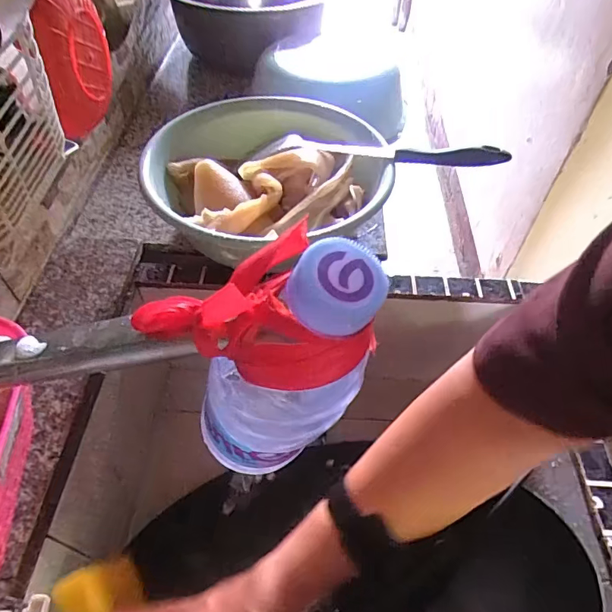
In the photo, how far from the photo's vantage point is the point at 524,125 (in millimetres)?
1110

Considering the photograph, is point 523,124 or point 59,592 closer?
point 59,592

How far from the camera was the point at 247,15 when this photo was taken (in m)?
0.826

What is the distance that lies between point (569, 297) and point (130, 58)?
0.820 metres

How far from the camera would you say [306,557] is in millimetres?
327

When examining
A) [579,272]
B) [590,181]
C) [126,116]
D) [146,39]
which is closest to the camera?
[579,272]

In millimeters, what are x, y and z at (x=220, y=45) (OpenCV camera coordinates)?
(-174, -530, 938)

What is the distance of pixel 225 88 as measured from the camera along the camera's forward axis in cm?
90.9

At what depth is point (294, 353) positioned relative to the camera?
163mm

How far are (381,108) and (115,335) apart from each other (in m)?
0.684

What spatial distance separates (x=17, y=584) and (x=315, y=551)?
23.7cm

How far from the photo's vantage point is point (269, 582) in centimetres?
33.4

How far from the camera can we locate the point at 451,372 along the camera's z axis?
12.43 inches

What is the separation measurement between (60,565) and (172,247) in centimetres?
36.9

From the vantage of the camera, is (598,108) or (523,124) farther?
(523,124)

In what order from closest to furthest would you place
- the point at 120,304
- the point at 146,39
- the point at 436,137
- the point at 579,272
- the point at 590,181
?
the point at 579,272 < the point at 120,304 < the point at 146,39 < the point at 590,181 < the point at 436,137

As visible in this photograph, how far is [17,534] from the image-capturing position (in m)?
0.373

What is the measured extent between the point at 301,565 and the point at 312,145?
0.476 meters

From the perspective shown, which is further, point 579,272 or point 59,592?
point 59,592

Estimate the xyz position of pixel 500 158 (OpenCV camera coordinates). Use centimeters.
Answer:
(21.9, -16.6, 51.9)

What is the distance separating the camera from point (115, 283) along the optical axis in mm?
548

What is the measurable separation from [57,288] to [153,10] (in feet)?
2.151

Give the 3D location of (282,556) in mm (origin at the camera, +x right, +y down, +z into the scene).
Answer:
(-18, 185, 340)
